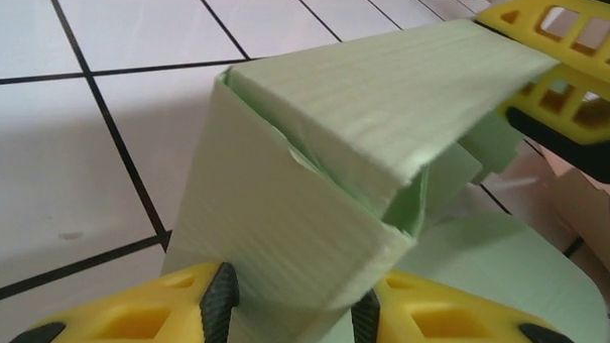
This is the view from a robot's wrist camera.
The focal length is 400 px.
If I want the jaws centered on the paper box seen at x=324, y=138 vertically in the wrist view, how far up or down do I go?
up: 4.4 cm
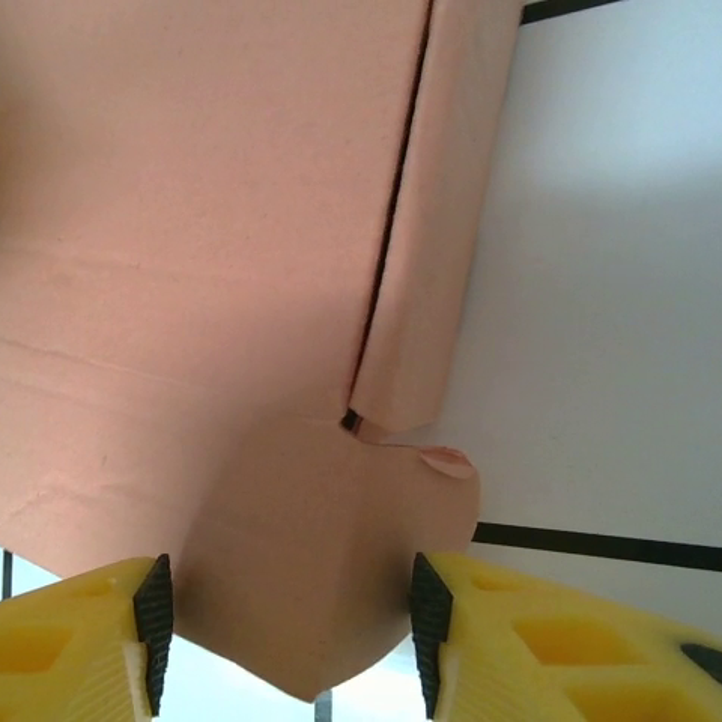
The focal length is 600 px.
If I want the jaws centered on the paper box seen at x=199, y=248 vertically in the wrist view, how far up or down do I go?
up: 4.6 cm
